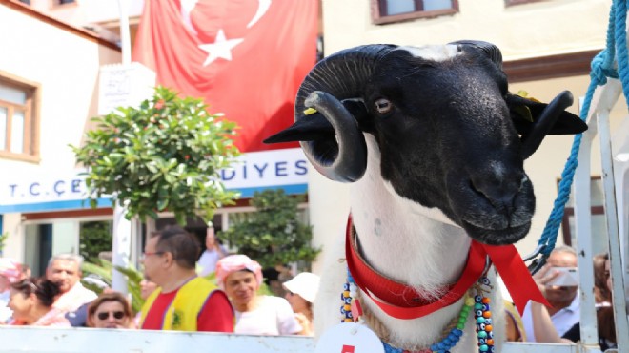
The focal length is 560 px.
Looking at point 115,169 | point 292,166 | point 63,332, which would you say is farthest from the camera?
point 292,166

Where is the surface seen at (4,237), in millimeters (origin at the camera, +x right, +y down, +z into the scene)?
(-6004, 1171, 10875)

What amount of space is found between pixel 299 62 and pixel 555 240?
8.98m

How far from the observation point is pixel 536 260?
2.18 m

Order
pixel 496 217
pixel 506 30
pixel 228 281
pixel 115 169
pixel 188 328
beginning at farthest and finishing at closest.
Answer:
1. pixel 506 30
2. pixel 115 169
3. pixel 228 281
4. pixel 188 328
5. pixel 496 217

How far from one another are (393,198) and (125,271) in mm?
6311

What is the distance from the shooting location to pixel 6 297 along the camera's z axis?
598 centimetres

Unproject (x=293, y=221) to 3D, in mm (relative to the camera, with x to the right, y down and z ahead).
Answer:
(-374, 791, 9812)

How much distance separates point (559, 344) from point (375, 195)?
111 cm

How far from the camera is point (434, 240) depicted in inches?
65.1

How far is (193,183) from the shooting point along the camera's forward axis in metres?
6.91

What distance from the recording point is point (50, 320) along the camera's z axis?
447 cm

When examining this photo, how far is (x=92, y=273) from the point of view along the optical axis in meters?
9.50

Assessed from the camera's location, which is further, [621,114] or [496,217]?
[621,114]

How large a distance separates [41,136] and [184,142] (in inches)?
325

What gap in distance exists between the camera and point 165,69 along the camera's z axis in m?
11.3

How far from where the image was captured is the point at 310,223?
10156mm

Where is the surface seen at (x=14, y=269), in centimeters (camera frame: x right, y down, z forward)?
(-303, 94, 568)

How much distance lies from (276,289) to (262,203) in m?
1.59

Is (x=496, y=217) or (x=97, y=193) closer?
(x=496, y=217)

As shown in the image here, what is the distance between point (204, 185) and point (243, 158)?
3.46 metres

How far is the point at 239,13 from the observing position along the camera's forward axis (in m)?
11.2

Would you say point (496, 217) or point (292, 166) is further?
point (292, 166)
